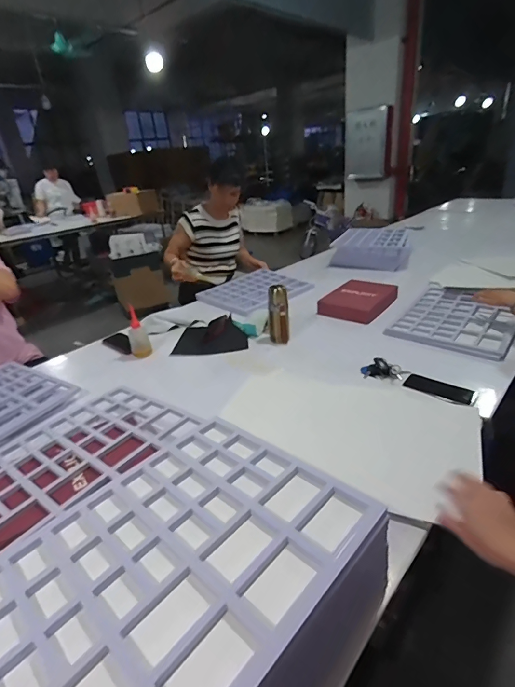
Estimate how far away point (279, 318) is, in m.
1.226
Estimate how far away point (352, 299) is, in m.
1.452
